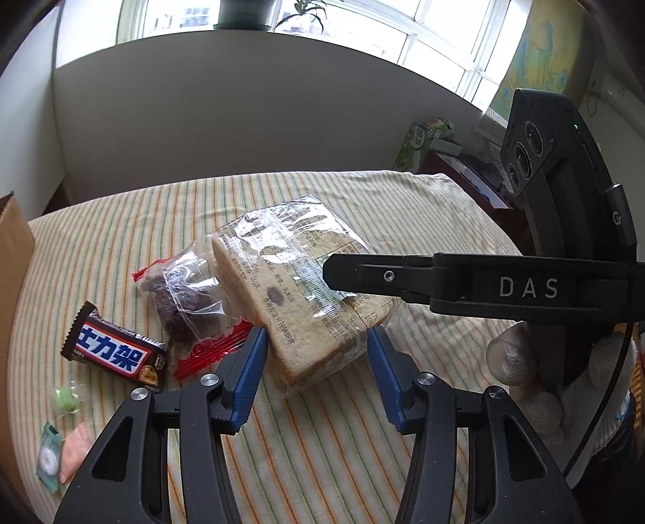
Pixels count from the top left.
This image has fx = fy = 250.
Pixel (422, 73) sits one thousand two hundred thirty millimetres from the camera.
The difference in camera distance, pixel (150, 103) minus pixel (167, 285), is two hundred sixty-one millimetres.
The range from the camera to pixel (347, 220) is two hundred thirty-three millimetres.
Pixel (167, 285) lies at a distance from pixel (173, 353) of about thirty-nine millimetres.
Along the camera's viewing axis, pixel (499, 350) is ninety-five millimetres out.
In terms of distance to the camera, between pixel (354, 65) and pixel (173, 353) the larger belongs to pixel (354, 65).
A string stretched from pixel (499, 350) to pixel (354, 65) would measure seven hundred twenty-three millimetres.
